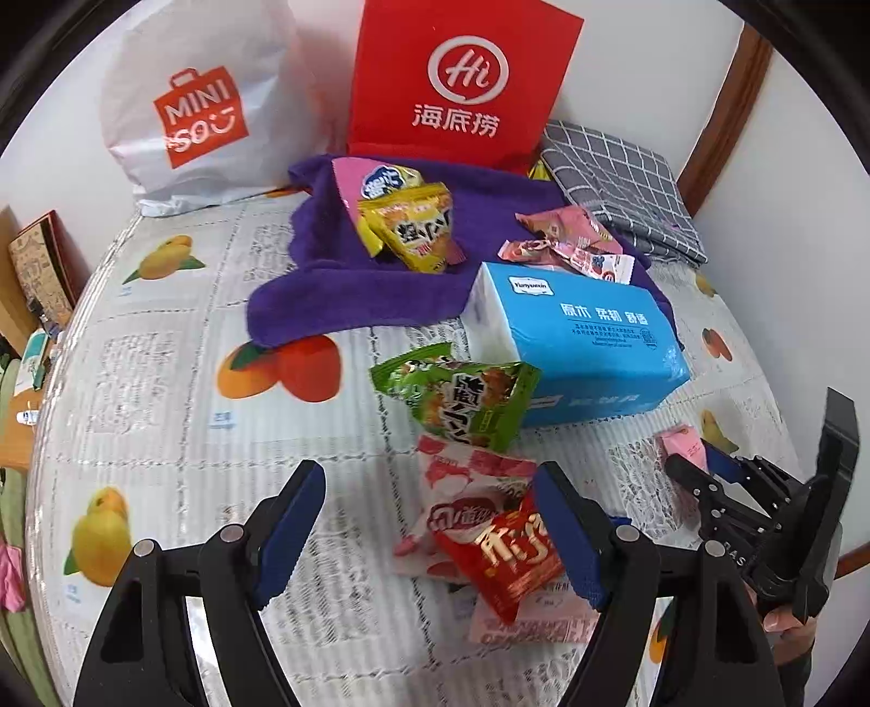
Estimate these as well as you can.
Hey, which is nearer the camera, the grey checked cloth or the blue box? Tell me briefly. -> The blue box is closer to the camera.
Length of the green snack pack? Answer in cm. Tell me briefly. -> Maybe 8.0 cm.
How wide is the green snack pack, for grasping purposes? Answer in cm. Tell me briefly. -> Roughly 3.9 cm.
